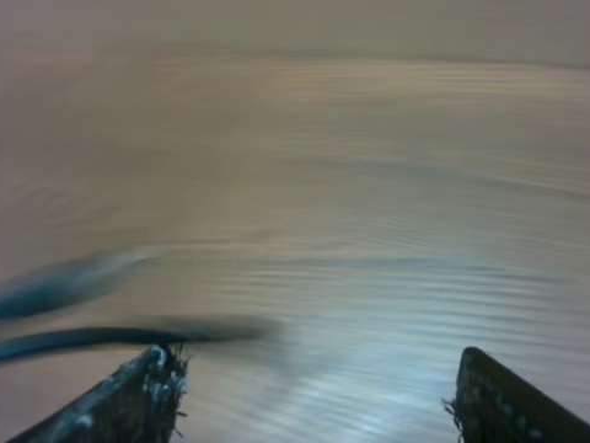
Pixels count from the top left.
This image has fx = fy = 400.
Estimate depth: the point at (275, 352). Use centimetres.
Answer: 34.4
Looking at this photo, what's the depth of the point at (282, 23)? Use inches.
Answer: 19.0
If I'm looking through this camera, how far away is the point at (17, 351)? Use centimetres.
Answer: 39.6
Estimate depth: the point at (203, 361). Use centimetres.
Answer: 35.4
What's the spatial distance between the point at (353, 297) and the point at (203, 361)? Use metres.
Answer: 0.142
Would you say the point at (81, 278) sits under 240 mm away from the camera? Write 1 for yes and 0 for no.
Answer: 0
